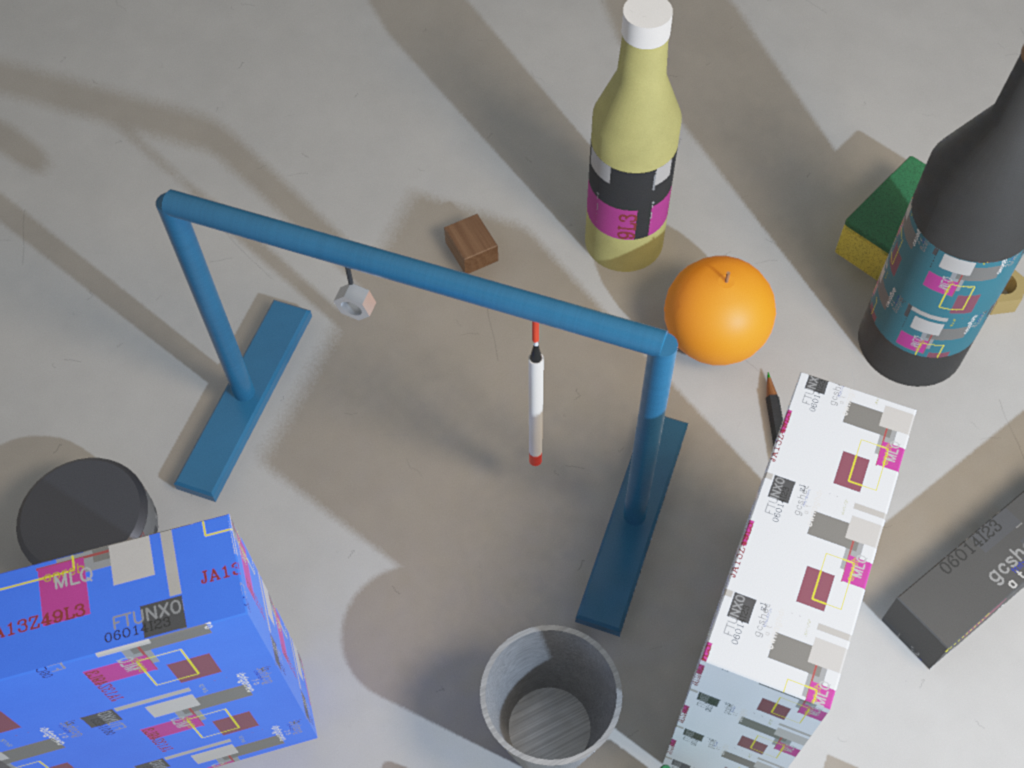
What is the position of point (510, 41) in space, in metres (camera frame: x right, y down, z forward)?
(-0.001, -0.292, 1.072)

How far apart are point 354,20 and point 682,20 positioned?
0.928ft

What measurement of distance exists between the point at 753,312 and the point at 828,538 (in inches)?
10.42

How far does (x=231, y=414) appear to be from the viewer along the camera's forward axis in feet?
2.880

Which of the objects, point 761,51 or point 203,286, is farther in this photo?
point 761,51

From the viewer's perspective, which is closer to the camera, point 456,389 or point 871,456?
point 871,456

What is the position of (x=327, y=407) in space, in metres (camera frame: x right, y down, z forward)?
(-0.131, 0.017, 0.893)

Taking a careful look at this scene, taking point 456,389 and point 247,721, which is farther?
point 456,389

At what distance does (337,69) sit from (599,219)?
11.66 inches

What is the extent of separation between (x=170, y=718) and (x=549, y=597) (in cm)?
25.7

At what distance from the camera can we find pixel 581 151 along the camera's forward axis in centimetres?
100.9

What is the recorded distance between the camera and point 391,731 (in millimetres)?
777

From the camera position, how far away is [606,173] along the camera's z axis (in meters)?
0.861

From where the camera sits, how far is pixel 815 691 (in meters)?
0.582

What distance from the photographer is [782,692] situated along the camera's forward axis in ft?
1.915

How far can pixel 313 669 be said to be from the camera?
0.797 meters

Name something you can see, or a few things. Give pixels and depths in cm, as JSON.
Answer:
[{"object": "block", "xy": [471, 244], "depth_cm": 93.9}, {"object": "pen", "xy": [535, 405], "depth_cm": 74.5}]

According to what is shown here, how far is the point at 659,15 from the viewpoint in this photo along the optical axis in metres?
0.763
